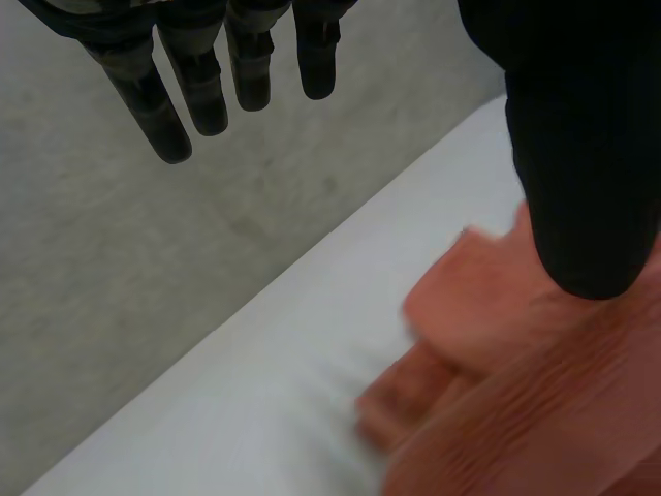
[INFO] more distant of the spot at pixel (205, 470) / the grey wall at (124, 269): the grey wall at (124, 269)
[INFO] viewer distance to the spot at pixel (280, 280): 26.9 inches
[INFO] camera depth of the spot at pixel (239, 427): 14.6 inches
